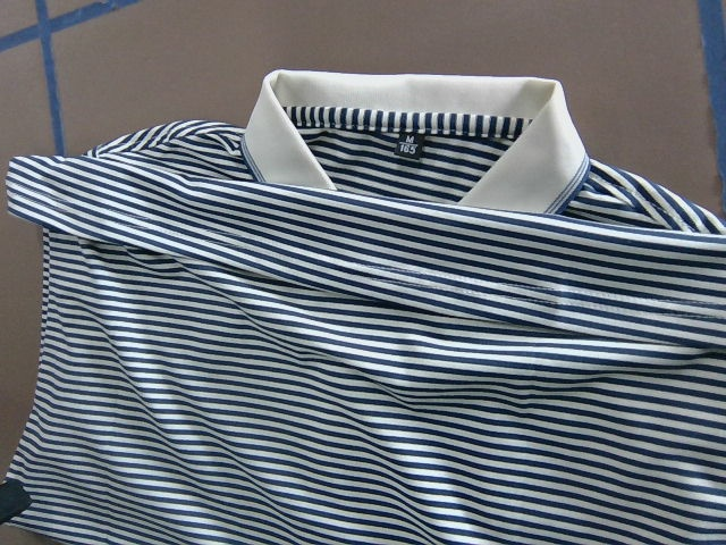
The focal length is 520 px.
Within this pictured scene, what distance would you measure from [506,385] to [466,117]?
0.451 feet

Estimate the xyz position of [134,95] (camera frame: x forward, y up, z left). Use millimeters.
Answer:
(339, 113, 149)

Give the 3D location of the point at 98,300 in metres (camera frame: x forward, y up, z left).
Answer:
(0.332, -0.019, 0.169)

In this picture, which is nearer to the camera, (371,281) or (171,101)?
(371,281)

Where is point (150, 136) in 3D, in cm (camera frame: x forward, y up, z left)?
(32.8, 8.4, 13.4)

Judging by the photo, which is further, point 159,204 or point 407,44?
point 159,204

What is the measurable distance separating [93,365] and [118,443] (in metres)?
0.05

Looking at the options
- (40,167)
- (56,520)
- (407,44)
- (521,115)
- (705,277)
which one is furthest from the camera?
(56,520)

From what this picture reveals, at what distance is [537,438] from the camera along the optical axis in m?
0.27

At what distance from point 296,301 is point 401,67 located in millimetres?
141

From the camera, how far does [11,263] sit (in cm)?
37.6

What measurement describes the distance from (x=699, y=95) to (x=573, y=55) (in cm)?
6.2

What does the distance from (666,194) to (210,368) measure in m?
0.26

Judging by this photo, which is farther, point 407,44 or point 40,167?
point 40,167

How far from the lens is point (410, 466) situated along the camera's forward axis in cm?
28.0

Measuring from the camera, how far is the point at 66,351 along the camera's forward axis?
13.65 inches

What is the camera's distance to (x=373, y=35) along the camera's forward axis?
0.957 ft

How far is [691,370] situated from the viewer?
244mm

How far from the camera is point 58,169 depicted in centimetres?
33.3

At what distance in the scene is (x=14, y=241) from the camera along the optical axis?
0.37 meters

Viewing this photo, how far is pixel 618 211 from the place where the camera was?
9.92 inches

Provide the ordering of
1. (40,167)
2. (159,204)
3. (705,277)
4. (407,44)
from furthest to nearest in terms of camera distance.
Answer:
(40,167) → (159,204) → (407,44) → (705,277)

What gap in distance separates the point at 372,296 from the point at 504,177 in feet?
0.29
